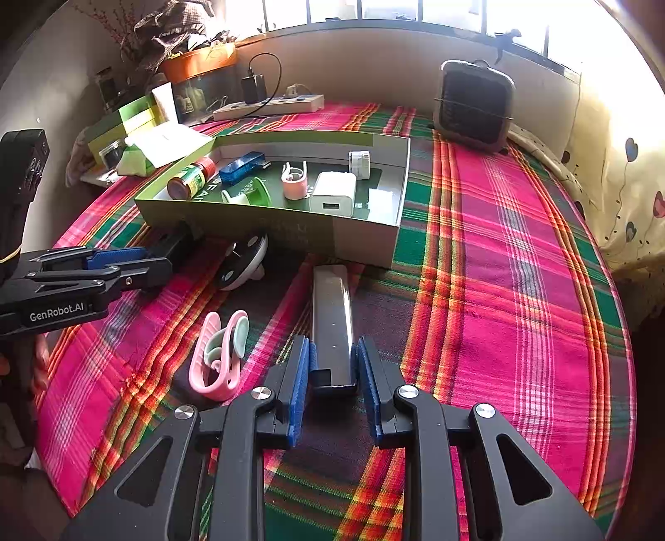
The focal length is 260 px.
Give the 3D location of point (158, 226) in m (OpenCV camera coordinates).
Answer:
(-0.170, -0.052, 0.207)

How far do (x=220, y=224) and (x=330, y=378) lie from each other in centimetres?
13.6

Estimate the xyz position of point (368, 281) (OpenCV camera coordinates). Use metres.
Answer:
(0.023, 0.001, 0.156)

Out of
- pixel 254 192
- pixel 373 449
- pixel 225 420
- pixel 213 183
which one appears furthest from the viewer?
pixel 213 183

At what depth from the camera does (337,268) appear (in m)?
0.152

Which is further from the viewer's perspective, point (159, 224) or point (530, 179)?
point (530, 179)

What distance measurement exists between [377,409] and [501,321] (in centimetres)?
11.0

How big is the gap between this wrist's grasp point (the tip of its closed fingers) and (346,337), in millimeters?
15

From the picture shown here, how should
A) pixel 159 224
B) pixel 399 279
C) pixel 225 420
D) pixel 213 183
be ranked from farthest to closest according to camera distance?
1. pixel 213 183
2. pixel 159 224
3. pixel 399 279
4. pixel 225 420

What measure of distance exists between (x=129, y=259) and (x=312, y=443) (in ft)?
0.624

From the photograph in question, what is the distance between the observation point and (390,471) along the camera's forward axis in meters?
0.089

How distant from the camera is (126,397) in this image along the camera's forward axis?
10.9 cm

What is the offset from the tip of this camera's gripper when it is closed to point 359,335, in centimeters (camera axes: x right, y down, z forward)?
(1.4, -0.6, 0.5)

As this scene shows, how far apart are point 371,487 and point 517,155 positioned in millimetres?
475

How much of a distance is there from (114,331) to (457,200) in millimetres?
312

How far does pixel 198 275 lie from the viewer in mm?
169

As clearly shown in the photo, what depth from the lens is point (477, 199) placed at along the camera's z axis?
21.2 centimetres

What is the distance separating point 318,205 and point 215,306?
104 millimetres

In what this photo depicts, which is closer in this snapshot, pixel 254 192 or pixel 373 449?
pixel 373 449

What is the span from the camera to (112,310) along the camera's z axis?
0.496 feet

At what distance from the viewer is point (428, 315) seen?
5.45 inches

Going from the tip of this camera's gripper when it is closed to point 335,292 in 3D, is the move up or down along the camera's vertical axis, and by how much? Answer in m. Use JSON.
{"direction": "up", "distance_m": 0.029}

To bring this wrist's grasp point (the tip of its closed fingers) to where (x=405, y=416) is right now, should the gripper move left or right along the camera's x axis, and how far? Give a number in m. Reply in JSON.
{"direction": "right", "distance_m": 0.023}

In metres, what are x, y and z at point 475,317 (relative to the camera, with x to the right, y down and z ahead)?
(0.086, 0.023, 0.135)

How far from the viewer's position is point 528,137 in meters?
0.328

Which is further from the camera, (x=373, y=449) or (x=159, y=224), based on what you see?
(x=159, y=224)

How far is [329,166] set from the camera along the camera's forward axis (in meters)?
0.251
